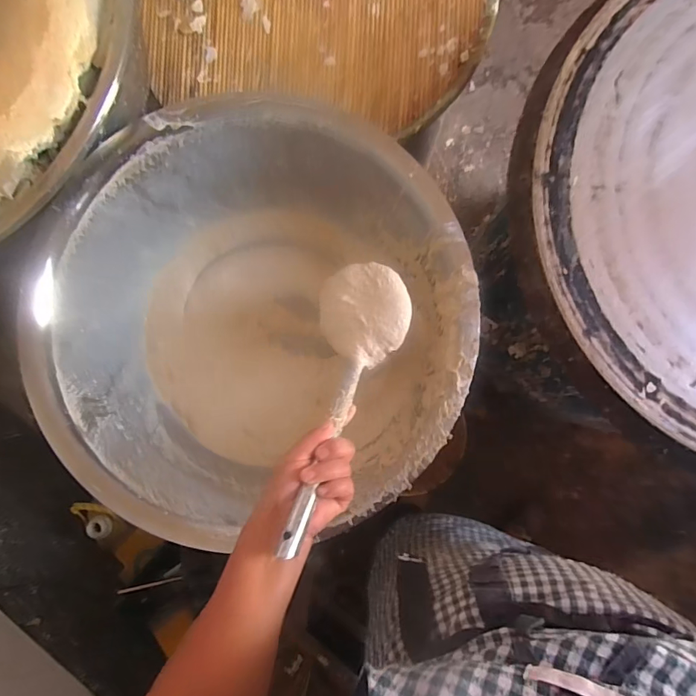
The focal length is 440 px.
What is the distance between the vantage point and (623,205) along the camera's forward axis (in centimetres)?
49.9

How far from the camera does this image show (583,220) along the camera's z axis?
1.653ft

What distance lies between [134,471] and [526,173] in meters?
0.60

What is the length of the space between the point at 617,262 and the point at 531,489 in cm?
83.0

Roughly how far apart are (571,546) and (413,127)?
3.378ft

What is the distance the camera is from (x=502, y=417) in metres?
1.18

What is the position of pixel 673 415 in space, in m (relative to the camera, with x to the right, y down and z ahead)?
(0.344, 0.073, 0.481)

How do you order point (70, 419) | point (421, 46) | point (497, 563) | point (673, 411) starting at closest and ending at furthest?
point (497, 563)
point (673, 411)
point (70, 419)
point (421, 46)

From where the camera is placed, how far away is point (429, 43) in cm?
74.2

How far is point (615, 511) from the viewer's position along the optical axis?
3.501 feet

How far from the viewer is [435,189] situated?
0.55 metres

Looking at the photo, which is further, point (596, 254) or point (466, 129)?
point (466, 129)

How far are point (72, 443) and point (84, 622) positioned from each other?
465 mm

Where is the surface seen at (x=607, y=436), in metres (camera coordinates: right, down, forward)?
(0.621, 0.218, 1.080)

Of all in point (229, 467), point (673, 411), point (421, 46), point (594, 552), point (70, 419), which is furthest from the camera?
point (594, 552)

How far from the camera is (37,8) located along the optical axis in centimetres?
50.7

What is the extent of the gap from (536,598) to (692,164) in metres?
0.47

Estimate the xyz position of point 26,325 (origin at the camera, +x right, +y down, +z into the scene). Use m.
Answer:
(-0.400, -0.027, 0.534)

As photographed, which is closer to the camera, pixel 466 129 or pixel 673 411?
pixel 673 411

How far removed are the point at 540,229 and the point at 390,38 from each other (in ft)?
1.49

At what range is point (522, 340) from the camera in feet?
2.41

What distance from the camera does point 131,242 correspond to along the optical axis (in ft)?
2.13

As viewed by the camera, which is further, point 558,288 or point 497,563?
point 558,288
